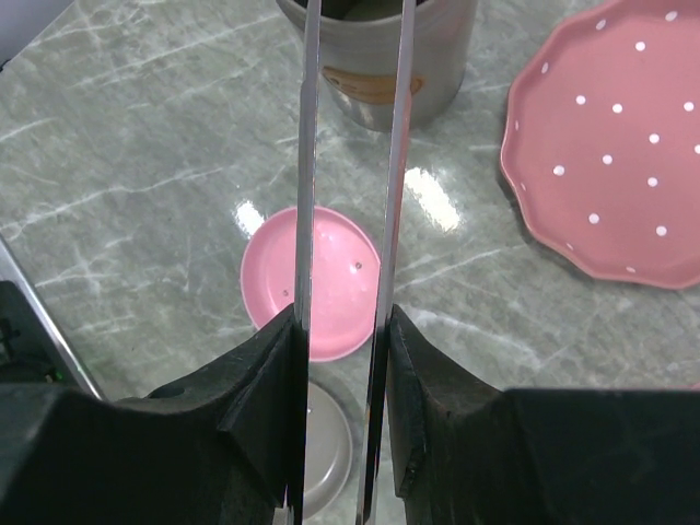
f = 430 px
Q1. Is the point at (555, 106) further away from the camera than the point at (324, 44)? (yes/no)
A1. yes

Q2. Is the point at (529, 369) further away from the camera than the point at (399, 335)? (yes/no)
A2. yes

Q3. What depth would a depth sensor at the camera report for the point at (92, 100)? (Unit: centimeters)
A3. 36.7

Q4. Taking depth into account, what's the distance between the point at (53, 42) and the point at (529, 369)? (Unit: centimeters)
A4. 48.1

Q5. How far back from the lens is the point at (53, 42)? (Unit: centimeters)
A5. 37.3

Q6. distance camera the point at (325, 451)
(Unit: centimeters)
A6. 33.4

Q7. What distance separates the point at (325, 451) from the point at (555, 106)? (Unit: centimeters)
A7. 30.7

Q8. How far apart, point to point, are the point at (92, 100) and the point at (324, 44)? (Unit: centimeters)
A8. 27.4

